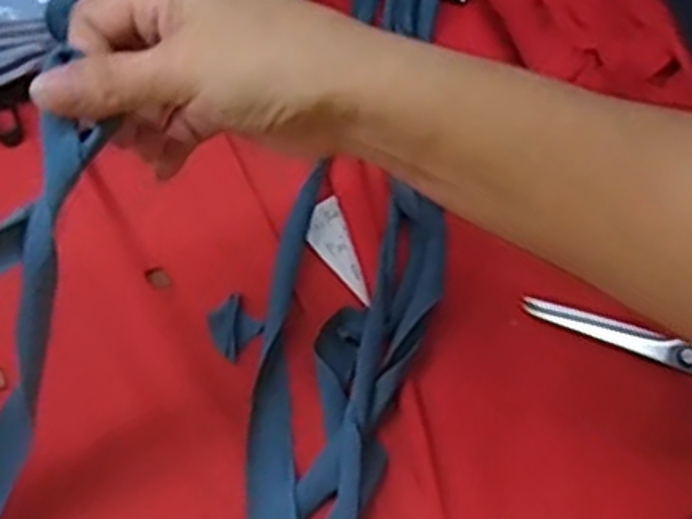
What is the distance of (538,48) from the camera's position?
1.848 ft

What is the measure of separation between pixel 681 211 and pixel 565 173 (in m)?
0.04

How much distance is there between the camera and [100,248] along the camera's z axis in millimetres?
520

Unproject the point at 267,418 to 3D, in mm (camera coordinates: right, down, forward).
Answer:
(-39, 79, 483)

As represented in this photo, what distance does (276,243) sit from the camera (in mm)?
523

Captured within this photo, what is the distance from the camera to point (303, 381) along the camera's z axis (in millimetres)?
488

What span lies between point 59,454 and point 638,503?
27.1 centimetres

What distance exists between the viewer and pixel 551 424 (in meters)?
0.47

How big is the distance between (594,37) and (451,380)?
195mm

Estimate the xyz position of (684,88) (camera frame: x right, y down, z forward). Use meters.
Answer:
(0.157, -0.079, 0.492)

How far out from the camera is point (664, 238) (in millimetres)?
350

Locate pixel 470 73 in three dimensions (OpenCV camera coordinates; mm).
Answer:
(41, -62, 344)

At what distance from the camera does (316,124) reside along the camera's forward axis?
34.0 centimetres

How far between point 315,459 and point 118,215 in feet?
0.58

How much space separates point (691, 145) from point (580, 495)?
0.18 metres

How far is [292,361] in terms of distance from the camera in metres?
0.49

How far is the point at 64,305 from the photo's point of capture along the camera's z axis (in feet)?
1.66
